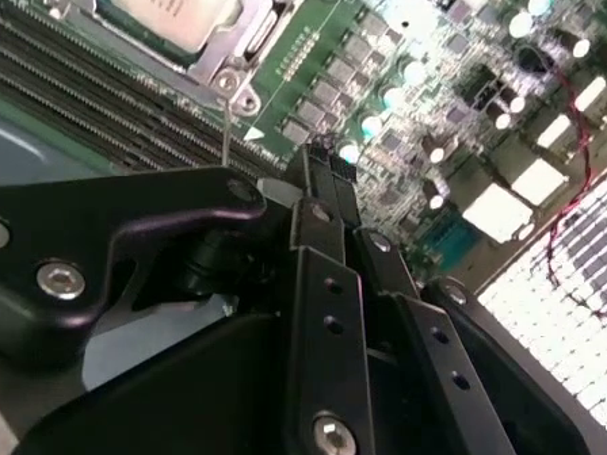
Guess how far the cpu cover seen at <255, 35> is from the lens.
19.7 cm

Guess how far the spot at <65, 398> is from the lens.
6.8 cm

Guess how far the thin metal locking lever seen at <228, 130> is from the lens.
21.5 cm

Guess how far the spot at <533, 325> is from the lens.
28.1 cm

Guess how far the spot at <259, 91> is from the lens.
21.4 cm

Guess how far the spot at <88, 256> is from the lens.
7.7 cm

